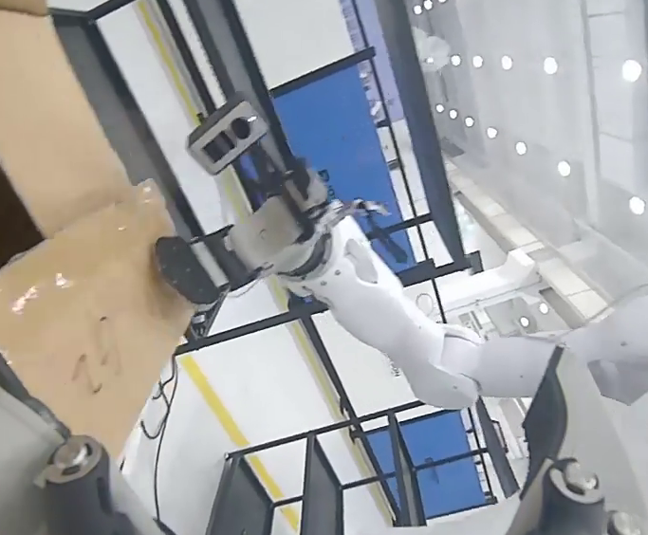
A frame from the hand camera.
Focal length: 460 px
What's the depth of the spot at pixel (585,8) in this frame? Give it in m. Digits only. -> 4.63
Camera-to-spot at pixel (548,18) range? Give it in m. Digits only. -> 5.01
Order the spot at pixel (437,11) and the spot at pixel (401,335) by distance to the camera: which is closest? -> spot at pixel (401,335)
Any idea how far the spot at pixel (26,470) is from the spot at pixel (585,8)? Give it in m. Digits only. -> 5.85
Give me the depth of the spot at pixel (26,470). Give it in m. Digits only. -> 0.07
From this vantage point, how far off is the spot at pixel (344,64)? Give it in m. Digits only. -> 2.74
